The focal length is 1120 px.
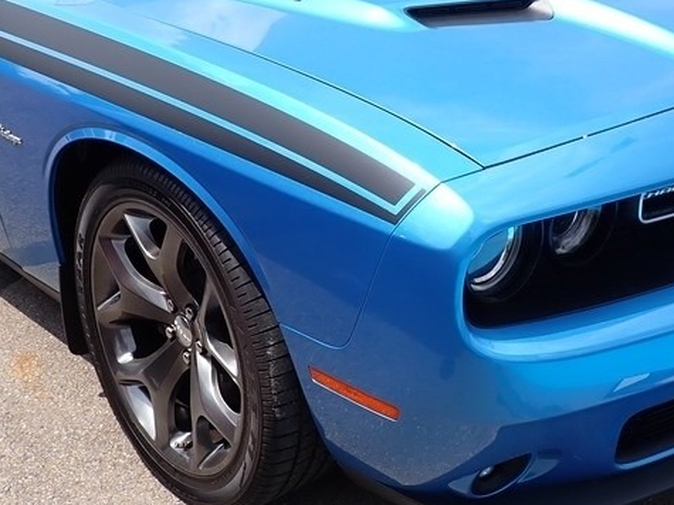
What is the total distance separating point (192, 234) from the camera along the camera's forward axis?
7.21ft

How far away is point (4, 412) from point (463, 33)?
1596mm

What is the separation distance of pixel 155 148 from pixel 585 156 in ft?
2.83

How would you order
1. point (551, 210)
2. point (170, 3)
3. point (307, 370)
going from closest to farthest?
point (551, 210), point (307, 370), point (170, 3)

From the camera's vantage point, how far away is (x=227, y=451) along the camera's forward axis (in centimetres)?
235

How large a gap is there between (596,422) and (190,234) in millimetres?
844

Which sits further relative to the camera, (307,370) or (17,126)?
(17,126)

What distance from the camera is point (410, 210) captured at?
68.8 inches

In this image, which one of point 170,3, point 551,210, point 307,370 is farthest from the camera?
point 170,3

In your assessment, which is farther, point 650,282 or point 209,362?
point 209,362

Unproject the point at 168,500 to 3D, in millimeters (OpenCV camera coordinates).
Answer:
(-383, 557, 2586)

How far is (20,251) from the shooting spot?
9.60 ft

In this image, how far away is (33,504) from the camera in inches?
102

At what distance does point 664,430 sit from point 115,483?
1271mm

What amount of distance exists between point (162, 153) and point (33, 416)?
1051mm

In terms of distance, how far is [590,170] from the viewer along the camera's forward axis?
1.78m

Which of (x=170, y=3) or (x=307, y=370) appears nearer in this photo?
(x=307, y=370)

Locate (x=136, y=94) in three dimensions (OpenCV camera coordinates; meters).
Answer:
(-0.41, -0.32, 2.25)

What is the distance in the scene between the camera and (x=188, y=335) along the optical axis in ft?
7.91

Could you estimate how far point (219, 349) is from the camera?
2.31 m

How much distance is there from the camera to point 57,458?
2742 millimetres

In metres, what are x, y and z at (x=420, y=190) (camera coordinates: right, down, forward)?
(0.13, -0.10, 1.75)

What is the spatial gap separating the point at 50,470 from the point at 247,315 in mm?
876
